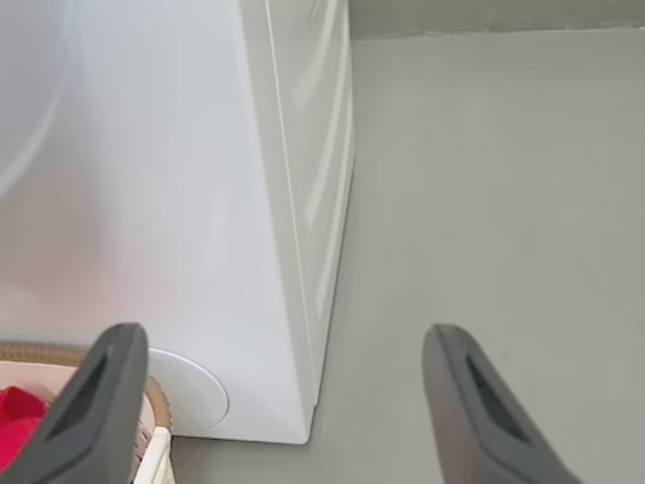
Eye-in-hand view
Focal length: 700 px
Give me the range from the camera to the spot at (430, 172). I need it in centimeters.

88.7 cm

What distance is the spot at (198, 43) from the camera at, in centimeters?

34.4 cm

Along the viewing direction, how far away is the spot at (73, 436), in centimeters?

8.2 cm

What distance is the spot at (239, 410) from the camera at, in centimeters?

53.3 cm

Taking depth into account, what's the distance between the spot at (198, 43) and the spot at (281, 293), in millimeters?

171 mm

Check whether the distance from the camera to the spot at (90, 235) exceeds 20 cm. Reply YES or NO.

YES

